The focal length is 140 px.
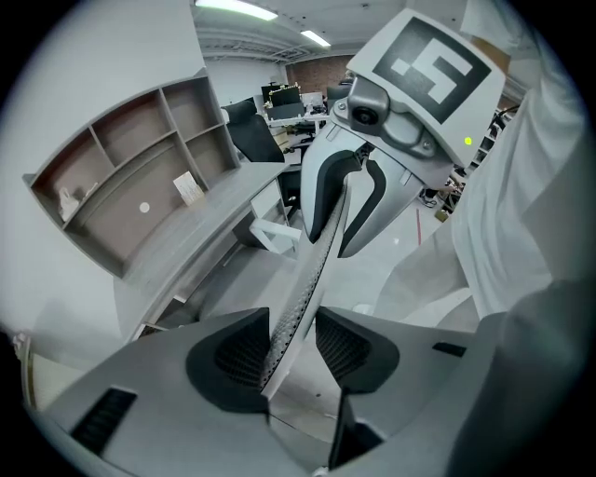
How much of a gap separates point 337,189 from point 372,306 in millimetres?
932

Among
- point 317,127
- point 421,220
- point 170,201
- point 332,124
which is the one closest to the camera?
point 332,124

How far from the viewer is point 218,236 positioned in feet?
1.596

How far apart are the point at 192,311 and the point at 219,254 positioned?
1.348ft

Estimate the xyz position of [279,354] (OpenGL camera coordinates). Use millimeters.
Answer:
(-13, -85, -84)

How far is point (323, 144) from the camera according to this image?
0.323ft

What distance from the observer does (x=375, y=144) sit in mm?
83

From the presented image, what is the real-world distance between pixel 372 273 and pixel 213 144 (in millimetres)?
1395

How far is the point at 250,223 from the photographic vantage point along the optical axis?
0.722 m

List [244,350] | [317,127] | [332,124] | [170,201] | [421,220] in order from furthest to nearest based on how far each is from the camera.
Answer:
[317,127] > [421,220] > [170,201] > [332,124] > [244,350]

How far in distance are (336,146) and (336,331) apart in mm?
132

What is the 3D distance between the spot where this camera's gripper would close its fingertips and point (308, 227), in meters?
0.064

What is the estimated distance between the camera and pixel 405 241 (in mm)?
1097

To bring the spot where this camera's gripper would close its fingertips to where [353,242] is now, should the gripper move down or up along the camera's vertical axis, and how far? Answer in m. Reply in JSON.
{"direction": "up", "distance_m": 0.050}

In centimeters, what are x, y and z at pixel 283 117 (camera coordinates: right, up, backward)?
(-25.5, 226.1, -215.9)

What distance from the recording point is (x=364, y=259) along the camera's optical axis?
1058 millimetres

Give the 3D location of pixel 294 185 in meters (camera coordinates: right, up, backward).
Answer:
(-0.018, 0.390, -1.011)

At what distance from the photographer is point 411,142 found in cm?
6.5

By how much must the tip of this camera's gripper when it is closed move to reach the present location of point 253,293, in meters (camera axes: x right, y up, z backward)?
(-0.241, -0.243, -0.600)

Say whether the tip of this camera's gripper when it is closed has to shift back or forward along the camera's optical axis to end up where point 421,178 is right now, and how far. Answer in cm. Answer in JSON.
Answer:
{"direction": "back", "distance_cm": 3.6}

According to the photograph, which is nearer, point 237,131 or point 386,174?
point 386,174

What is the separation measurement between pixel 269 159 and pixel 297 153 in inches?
82.19

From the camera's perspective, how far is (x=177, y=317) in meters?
0.494

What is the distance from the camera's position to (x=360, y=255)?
1.084m

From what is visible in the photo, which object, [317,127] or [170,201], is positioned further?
[317,127]

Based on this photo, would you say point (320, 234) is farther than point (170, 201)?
No

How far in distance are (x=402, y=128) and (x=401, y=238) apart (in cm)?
139.4
